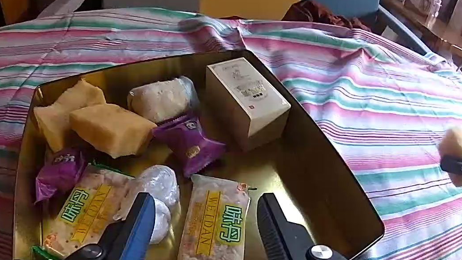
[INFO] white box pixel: [247, 101]
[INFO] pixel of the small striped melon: small striped melon not visible
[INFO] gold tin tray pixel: [327, 154]
